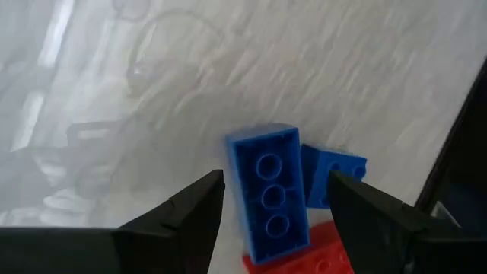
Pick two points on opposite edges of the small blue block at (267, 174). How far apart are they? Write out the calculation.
True size ≈ 6.9 cm
Edges: (260, 126), (280, 256)
Apparent size = √((280 − 260)² + (256 − 126)²) = 132 px
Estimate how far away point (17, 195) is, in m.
0.106
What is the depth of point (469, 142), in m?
0.187
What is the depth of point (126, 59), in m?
0.109
